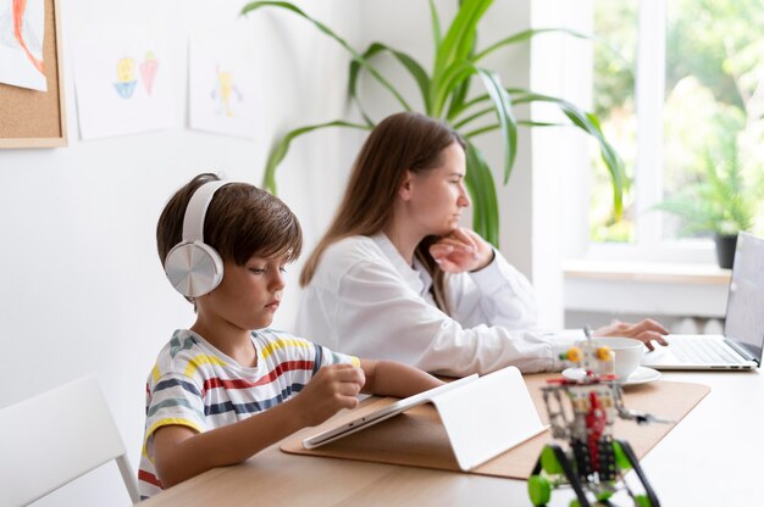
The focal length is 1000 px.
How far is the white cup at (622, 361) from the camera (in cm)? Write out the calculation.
Edge pixels: (593, 344), (643, 344)
Actual size ~ 7.9 cm
Size in pixels = 643 - 593 = 50 px
Distance = focal length * actual size / size in pixels = 1000 * 7.9 / 50 = 158.0 cm
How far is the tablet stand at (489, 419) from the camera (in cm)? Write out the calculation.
Edge pixels: (447, 436), (532, 399)
Actual size ~ 11.8 cm
Size in pixels = sqrt((532 - 447)**2 + (436 - 399)**2) = 93 px
Distance = focal length * actual size / size in pixels = 1000 * 11.8 / 93 = 126.9 cm
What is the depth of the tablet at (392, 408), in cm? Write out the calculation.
Edge pixels: (303, 447), (478, 375)
Actual size ~ 24.3 cm
Size in pixels = sqrt((478 - 303)**2 + (447 - 375)**2) = 189 px
Distance = focal length * actual size / size in pixels = 1000 * 24.3 / 189 = 128.6 cm
